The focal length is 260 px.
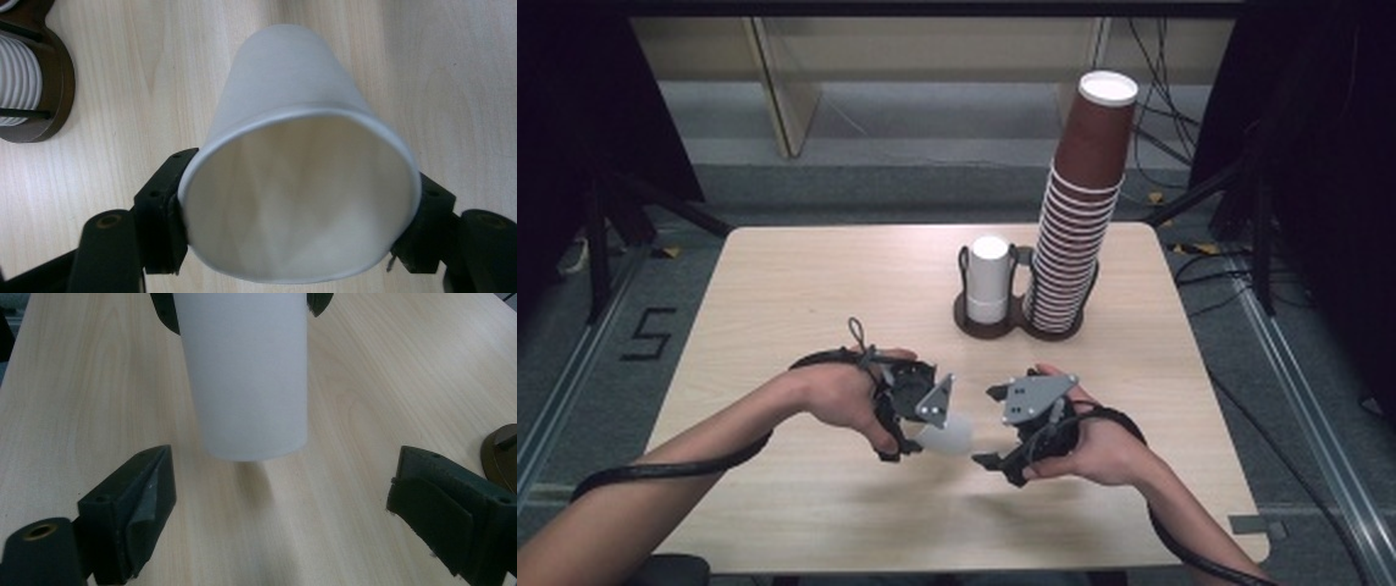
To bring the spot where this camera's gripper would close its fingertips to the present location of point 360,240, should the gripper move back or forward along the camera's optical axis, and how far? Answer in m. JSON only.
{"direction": "back", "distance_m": 0.032}

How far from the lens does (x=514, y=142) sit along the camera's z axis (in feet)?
0.480

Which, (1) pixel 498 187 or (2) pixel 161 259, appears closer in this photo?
(2) pixel 161 259

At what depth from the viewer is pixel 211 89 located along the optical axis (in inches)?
7.63

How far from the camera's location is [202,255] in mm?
77

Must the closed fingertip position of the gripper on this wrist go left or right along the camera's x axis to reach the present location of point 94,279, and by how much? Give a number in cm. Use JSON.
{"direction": "left", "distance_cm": 4.0}

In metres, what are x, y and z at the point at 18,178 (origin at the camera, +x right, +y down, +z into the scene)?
(-0.227, 0.031, 0.249)

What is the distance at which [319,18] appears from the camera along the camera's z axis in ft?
0.562

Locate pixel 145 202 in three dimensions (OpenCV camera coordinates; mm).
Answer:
(-27, 14, 64)

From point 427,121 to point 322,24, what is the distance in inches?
3.51

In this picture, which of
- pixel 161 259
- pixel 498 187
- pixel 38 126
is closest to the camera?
pixel 161 259

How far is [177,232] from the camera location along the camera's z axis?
71 mm

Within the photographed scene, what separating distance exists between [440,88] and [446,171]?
4.9cm

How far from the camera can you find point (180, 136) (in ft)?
0.664

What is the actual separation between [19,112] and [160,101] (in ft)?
0.344

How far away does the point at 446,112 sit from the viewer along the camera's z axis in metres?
0.155

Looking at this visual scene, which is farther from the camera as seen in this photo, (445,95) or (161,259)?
(445,95)

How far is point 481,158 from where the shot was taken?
151 millimetres

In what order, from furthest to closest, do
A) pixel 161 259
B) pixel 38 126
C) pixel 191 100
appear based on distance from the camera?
pixel 38 126 > pixel 191 100 > pixel 161 259

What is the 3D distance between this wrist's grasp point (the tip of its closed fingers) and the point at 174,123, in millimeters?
120

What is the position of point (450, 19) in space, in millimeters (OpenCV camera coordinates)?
(112, -73, 151)

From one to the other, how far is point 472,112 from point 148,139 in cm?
22.0

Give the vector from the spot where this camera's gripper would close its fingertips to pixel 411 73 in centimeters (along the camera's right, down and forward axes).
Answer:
(8.3, -5.0, 4.6)

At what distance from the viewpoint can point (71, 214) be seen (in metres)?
0.235

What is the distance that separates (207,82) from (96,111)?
0.339 feet

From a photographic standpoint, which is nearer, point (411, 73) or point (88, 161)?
point (411, 73)

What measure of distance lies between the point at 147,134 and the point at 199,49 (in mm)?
79
